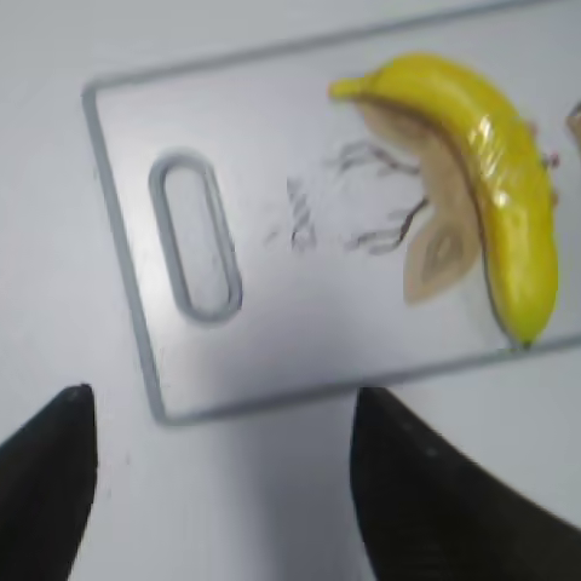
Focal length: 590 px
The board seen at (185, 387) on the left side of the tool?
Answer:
Yes
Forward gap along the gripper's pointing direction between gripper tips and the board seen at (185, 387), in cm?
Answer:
Approx. 20.3 centimeters
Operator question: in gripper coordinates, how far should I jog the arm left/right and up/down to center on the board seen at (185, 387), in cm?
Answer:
2.0 centimeters left and 11.3 centimeters down
